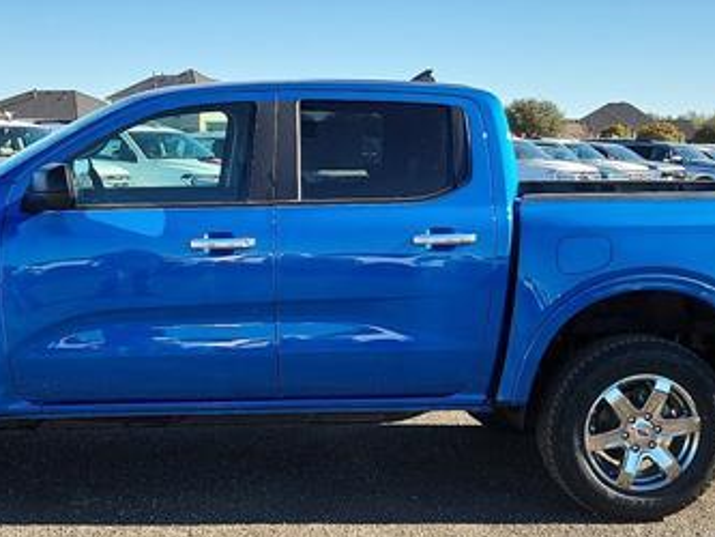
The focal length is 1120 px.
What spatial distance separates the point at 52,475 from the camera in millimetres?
5492

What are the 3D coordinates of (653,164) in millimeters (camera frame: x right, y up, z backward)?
(7662, 2682, -29946)

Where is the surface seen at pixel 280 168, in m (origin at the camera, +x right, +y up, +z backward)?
(-0.34, 0.44, -4.95)

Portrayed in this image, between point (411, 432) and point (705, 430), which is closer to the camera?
point (705, 430)

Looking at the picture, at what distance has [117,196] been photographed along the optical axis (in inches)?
192

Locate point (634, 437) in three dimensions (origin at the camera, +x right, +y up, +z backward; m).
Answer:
(1.24, -0.76, -5.11)

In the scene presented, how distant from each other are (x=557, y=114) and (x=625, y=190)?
225ft

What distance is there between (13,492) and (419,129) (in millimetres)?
2569

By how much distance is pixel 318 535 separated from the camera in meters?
4.78

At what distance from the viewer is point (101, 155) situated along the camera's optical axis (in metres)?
4.89

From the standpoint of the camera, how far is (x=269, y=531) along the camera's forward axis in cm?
482

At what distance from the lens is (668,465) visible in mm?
5125

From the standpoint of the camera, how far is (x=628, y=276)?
508 cm

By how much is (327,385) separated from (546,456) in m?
1.04

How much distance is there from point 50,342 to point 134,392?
1.39 ft

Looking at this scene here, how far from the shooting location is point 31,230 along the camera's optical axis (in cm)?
468

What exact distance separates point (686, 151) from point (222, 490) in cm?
3239

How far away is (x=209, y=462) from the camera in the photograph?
19.0ft

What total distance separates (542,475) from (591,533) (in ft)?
2.81
